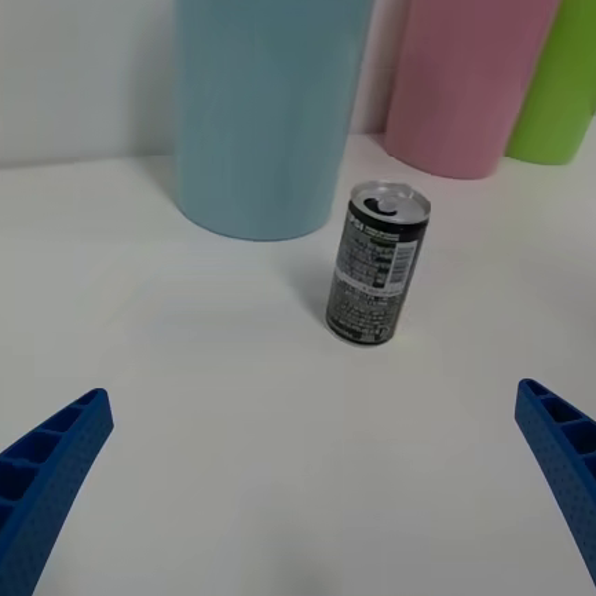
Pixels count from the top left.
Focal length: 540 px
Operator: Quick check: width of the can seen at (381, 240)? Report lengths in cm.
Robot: Roughly 4.9 centimeters.
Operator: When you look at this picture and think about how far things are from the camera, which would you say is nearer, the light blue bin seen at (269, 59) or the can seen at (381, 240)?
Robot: Closer: the can
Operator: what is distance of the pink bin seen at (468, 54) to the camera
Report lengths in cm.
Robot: Looks like 57.2 centimeters.
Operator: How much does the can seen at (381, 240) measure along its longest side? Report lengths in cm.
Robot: 11.3 centimeters or so.
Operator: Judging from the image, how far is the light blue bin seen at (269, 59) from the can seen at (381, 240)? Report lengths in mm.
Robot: Estimated: 159 millimeters.
